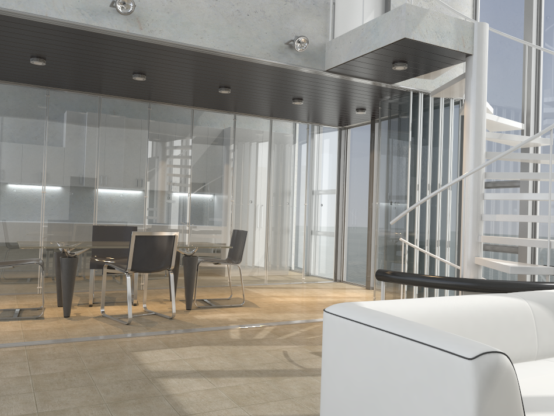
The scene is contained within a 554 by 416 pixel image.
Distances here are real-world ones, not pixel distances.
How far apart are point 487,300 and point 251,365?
183cm

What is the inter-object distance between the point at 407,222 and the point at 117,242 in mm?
3490

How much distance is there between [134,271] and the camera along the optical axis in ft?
17.1

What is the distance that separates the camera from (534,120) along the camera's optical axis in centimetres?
581

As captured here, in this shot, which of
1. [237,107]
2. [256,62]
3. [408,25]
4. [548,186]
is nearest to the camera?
[408,25]

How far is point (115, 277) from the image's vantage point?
723 cm

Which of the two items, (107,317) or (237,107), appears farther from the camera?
(237,107)

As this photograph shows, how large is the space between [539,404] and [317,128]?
700 cm

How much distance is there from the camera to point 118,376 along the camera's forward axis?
11.5ft

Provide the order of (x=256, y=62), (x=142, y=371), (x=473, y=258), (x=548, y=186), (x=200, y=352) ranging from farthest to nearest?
(x=548, y=186) → (x=256, y=62) → (x=473, y=258) → (x=200, y=352) → (x=142, y=371)

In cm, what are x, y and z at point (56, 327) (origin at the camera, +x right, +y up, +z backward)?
(-208, -113, -491)

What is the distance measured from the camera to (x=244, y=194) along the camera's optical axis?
320 inches

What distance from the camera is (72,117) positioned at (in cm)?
695

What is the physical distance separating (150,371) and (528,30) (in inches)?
211

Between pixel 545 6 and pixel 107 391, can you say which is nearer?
pixel 107 391

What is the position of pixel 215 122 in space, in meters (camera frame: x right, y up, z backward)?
(-0.94, 1.31, -7.91)

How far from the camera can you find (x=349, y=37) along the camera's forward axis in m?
5.19

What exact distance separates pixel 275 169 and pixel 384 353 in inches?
256

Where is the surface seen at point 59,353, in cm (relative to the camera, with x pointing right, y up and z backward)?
(-169, -113, -404)

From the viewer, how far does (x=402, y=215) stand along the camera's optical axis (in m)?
4.34

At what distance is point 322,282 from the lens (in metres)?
8.83

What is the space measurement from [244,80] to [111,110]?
7.29 feet
